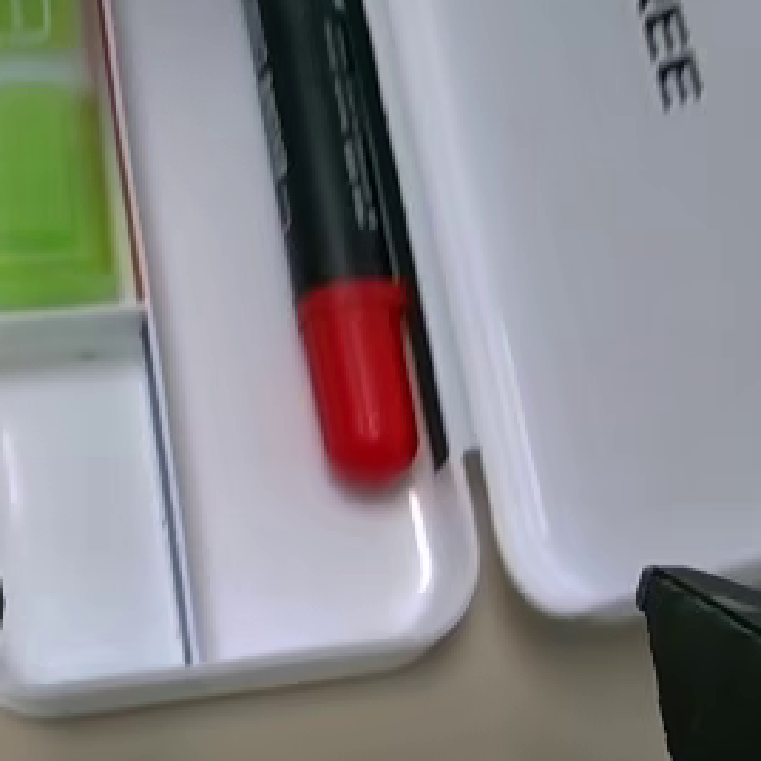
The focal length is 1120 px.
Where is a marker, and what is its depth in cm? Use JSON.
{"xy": [319, 92], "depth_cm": 19.7}
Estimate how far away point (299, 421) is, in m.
0.20
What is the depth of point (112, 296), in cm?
19.4
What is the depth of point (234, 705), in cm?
18.4
